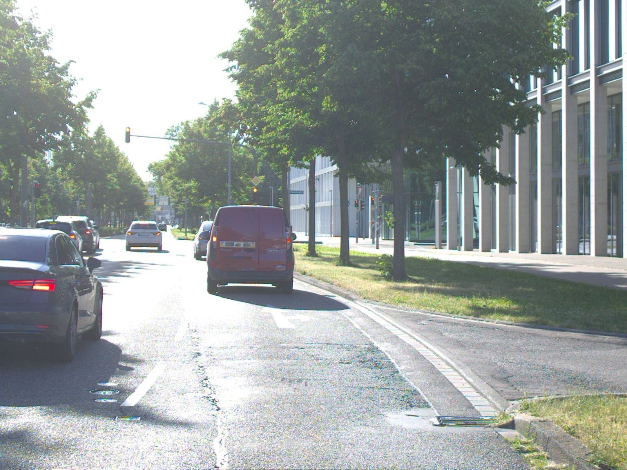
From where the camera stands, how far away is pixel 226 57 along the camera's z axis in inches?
1666

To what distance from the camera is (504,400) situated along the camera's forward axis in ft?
38.8

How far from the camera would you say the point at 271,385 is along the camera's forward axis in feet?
41.2

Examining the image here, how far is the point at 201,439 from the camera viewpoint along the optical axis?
9.44 meters

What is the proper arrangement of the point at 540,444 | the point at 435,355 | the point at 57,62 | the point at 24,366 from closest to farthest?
1. the point at 540,444
2. the point at 24,366
3. the point at 435,355
4. the point at 57,62

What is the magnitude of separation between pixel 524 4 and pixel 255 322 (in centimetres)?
1208

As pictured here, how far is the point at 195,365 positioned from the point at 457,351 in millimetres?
3362

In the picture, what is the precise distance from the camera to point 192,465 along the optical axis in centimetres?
847

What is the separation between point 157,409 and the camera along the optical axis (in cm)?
1108

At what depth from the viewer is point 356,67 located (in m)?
29.2

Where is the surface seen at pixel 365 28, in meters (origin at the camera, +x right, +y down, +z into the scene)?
(1.17, -4.59, 29.94)

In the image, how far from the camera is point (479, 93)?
29447 mm

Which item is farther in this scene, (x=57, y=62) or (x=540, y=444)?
(x=57, y=62)

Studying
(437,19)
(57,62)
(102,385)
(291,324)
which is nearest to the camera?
(102,385)

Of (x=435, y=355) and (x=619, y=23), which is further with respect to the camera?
(x=619, y=23)

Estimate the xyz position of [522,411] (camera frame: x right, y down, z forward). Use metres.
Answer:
(1.71, 1.43, 11.00)

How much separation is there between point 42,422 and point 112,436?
33.3 inches

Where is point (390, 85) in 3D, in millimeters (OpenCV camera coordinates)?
(1739, -3362, 30343)

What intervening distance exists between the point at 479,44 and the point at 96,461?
2138 cm

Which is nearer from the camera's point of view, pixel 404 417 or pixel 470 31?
pixel 404 417

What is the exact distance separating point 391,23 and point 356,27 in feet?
2.71

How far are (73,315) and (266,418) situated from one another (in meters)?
3.37

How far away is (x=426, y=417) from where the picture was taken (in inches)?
434
